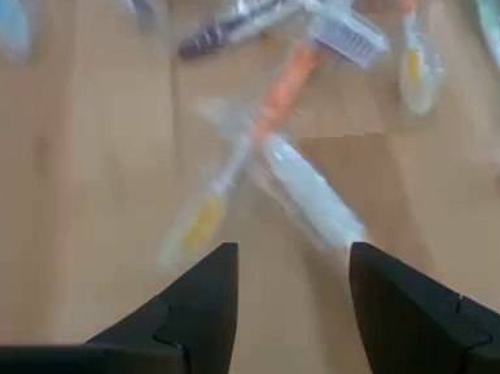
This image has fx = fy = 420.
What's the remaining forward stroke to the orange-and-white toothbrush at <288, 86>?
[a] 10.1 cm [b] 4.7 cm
[a] 10.1 cm
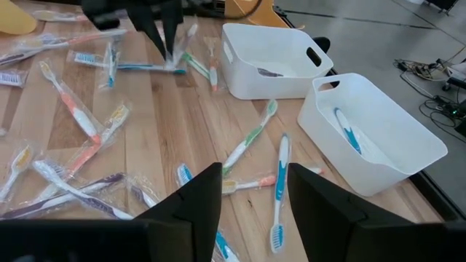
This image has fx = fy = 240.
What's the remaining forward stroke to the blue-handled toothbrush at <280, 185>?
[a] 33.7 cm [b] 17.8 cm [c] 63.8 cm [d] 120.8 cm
[b] 17.8 cm
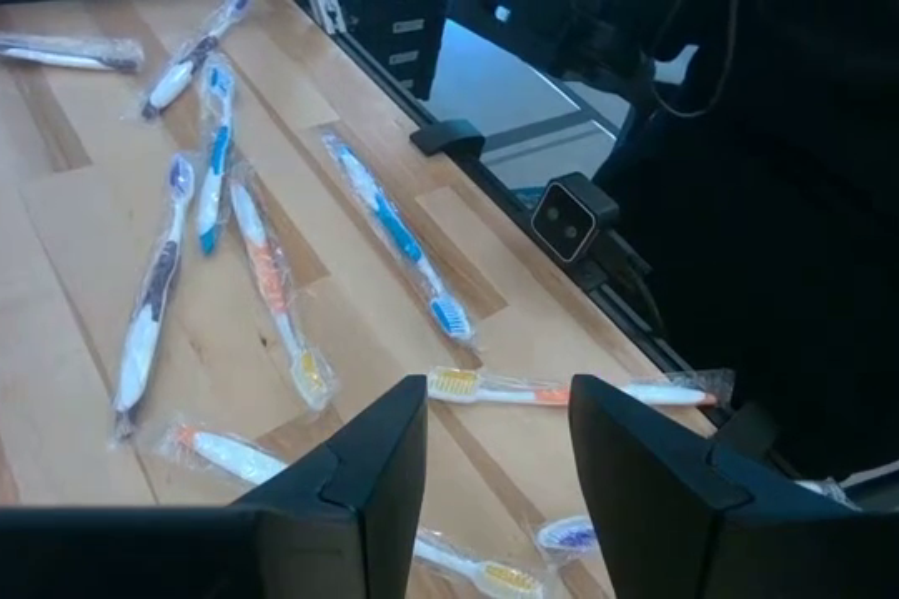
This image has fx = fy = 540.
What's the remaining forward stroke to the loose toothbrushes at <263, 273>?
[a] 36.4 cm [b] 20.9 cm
[b] 20.9 cm
